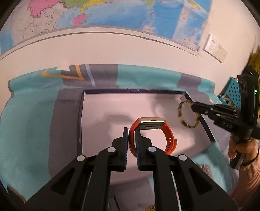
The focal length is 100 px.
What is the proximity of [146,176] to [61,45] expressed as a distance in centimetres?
35.7

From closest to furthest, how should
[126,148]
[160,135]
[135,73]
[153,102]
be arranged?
1. [126,148]
2. [160,135]
3. [153,102]
4. [135,73]

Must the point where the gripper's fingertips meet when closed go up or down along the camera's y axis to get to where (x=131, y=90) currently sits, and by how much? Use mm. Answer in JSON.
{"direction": "up", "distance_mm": 67}

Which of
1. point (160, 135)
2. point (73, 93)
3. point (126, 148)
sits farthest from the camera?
point (73, 93)

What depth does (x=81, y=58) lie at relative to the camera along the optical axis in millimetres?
235

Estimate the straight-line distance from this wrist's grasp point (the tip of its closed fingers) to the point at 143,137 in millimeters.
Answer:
37

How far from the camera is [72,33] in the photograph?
17.4cm

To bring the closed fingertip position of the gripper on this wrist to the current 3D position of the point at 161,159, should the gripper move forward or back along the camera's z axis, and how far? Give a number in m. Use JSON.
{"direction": "back", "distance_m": 0.065}

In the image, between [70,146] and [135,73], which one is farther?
[135,73]

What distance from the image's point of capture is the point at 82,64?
0.809 feet

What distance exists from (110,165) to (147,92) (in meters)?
0.210

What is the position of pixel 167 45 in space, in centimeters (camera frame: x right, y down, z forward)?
(11.6, -19.2, 26.6)

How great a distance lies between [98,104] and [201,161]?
285 millimetres

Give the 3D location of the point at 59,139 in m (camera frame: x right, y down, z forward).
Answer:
(-0.133, 0.064, 0.143)

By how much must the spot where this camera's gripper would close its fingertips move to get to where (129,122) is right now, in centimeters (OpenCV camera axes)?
(-0.2, 0.3, 7.4)

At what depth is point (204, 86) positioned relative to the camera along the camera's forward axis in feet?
1.464

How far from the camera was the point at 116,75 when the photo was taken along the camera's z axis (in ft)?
0.935

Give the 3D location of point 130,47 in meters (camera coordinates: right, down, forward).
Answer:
(0.000, -0.164, 0.252)

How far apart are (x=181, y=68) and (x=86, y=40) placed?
35.5 cm

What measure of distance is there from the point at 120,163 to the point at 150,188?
12.0cm

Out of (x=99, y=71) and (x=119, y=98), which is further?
(x=99, y=71)

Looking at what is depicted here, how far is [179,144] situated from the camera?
7.54 inches

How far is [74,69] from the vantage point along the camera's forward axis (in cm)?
23.2

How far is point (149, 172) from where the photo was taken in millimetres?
143

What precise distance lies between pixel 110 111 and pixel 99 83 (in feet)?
0.397

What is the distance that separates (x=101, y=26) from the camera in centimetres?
18.5

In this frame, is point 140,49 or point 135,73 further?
point 135,73
